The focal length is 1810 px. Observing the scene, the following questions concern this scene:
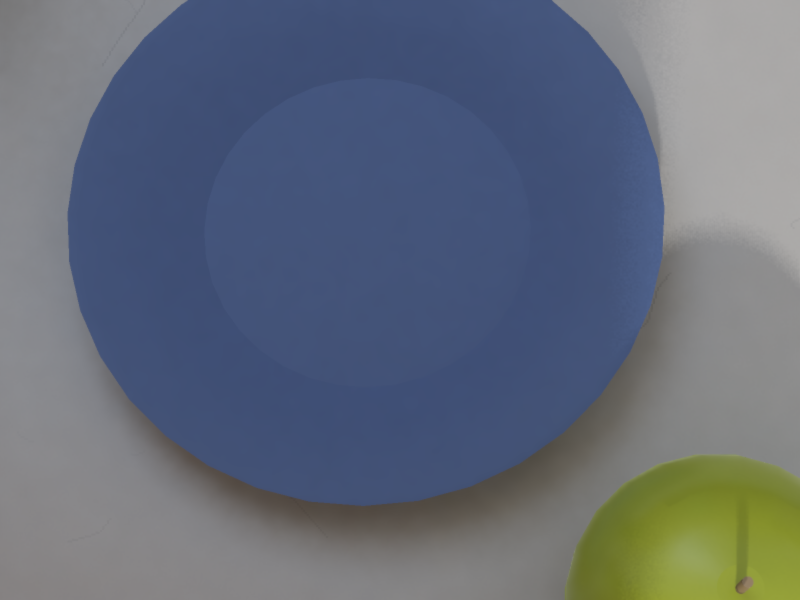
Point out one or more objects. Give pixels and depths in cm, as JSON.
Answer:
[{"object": "plate", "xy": [365, 237], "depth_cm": 50.5}]

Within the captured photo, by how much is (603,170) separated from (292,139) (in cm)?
8.8

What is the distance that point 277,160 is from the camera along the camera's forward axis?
1.680 feet

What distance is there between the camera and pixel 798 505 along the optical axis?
1.386 feet

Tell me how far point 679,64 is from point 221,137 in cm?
13.3

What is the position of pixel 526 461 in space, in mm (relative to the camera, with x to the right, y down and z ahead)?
(34, 44, 489)

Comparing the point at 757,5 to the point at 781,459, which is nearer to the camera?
the point at 781,459

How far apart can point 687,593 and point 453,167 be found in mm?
152

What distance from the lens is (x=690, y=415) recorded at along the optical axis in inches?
19.36

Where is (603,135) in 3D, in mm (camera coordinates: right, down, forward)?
(56, -45, 500)

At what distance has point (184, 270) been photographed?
1.640 ft

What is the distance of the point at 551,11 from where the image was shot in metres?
0.507

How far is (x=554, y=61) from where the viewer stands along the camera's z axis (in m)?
0.507

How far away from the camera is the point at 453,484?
18.45 inches

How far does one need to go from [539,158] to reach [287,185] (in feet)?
0.233

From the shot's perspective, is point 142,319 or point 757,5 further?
point 757,5

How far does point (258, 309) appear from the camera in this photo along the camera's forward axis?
499 millimetres

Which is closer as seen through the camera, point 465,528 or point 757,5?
point 465,528
